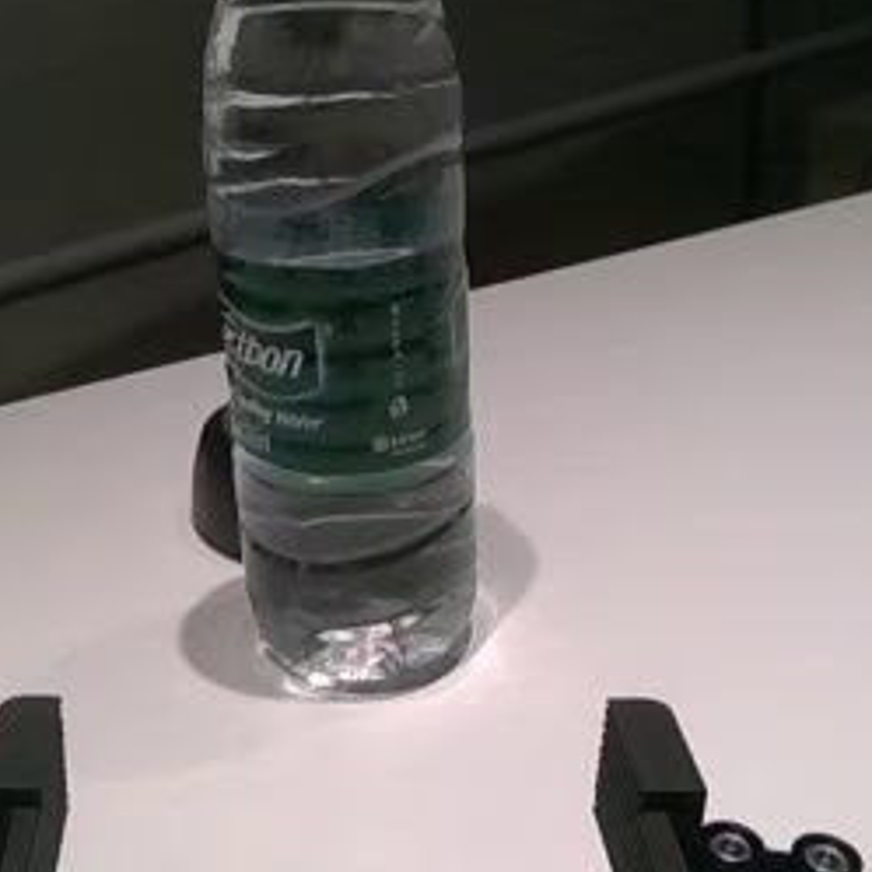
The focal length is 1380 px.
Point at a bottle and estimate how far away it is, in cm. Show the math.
Position in the image: (330, 85)
Edge pixels: (210, 231), (459, 223)
Size in the image = √((459 − 210)² + (231 − 223)²) = 249 px
True size ≈ 5.9 cm
Distance from the camera = focal length × true size / size in the image = 1380 × 5.9 / 249 = 32.7 cm
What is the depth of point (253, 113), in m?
0.31
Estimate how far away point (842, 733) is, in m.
0.33
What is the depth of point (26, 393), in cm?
109.0
